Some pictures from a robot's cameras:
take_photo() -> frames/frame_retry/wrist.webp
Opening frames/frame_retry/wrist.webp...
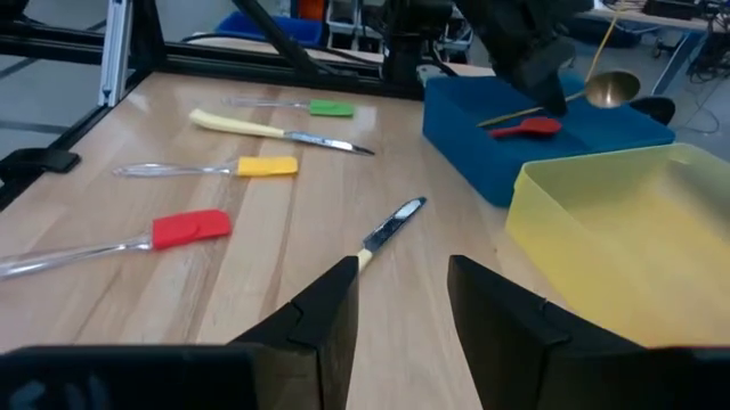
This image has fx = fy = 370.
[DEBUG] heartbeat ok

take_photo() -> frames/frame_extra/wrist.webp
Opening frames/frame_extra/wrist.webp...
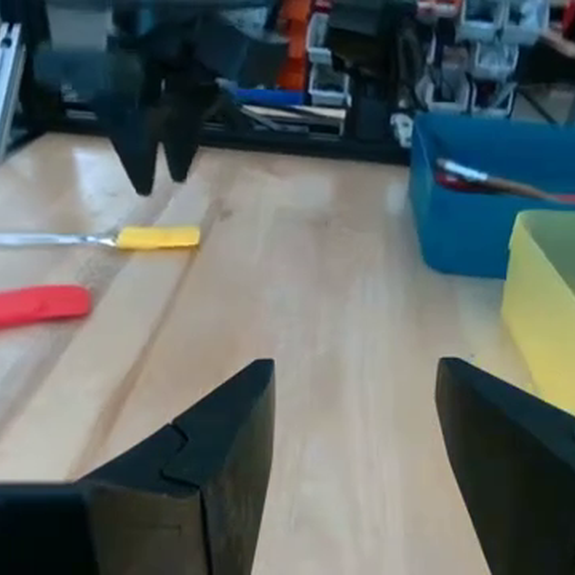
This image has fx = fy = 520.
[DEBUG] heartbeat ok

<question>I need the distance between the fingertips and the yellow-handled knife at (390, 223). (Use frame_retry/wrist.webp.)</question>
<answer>The yellow-handled knife at (390, 223) is 9.3 in away.</answer>
